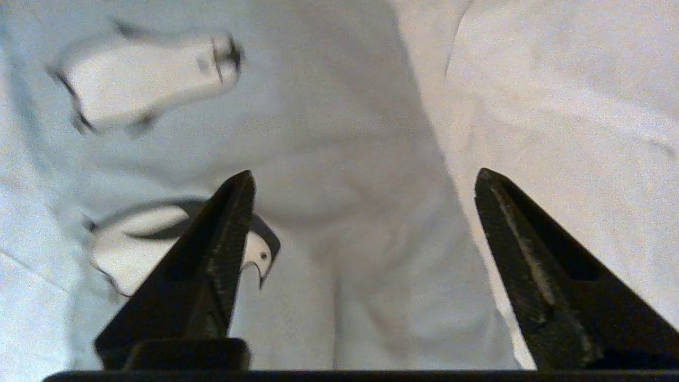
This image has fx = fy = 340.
The camera's distance to the pillow at pixel x=318, y=158 comes out to 8.2 inches.
In terms of distance to the camera, between the spot at pixel x=113, y=89 and the spot at pixel x=440, y=48 the larger belongs to the spot at pixel x=440, y=48.
Looking through the camera, the spot at pixel x=618, y=79 is about 16.7 inches away.
The distance of the spot at pixel x=323, y=83 from the spot at pixel x=94, y=93 is about 5.9 inches.
The real-world distance between the spot at pixel x=180, y=22 and the pillow at pixel x=318, y=158 is approximately 5.1 inches.
As the crow flies, the spot at pixel x=440, y=48 to the spot at pixel x=644, y=209 is 13.4 inches.
The spot at pixel x=180, y=22 lies at roughly 8.8 inches from the camera.
